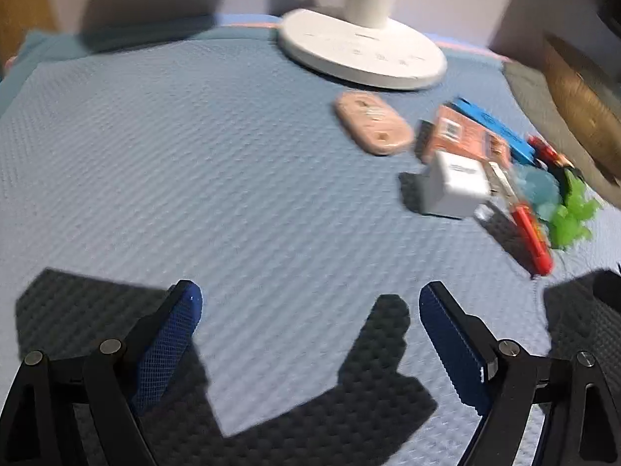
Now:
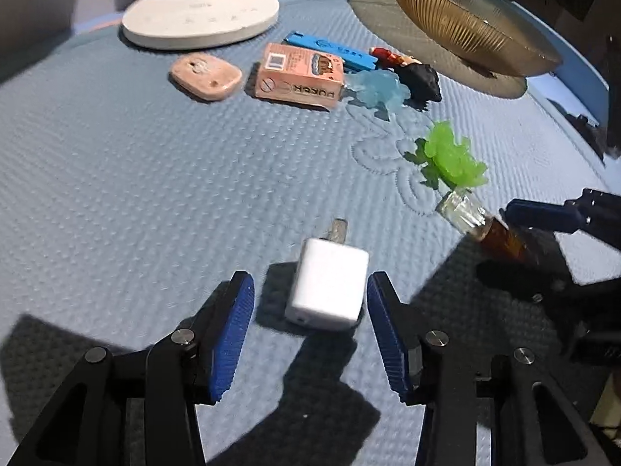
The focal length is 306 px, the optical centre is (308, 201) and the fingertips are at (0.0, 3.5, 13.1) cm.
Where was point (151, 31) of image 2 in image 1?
[315, 49]
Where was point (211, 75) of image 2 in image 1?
[381, 125]
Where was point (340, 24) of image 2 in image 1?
[498, 97]
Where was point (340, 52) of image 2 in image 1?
[504, 133]
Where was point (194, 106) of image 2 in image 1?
[358, 153]
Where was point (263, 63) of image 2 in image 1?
[437, 128]
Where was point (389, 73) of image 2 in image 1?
[548, 173]
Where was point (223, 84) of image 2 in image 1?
[394, 140]
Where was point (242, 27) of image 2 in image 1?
[411, 76]
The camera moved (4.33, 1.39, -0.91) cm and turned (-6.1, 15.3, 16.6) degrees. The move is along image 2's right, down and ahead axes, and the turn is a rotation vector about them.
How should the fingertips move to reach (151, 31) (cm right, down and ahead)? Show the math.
In image 1: (315, 49)
Lens distortion: too large to triangulate
Depth by eye ≈ 19.4 cm
Right of the camera ≈ -12.6 cm
Down from the camera ≈ -13.7 cm
From the fingertips = (right, down, depth) − fingertips = (-12.6, -13.7, 19.4) − (0.0, 3.5, 13.1) = (-12.6, -17.2, 6.3) cm
Between the fingers? no
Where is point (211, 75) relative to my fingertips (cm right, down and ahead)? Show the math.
In image 1: (381, 125)
Lens distortion: too large to triangulate
Depth by eye ≈ 18.0 cm
Right of the camera ≈ -6.4 cm
Down from the camera ≈ -8.2 cm
From the fingertips = (right, down, depth) − fingertips = (-6.4, -8.2, 18.0) − (0.0, 3.5, 13.1) = (-6.4, -11.7, 4.9) cm
Between the fingers? no
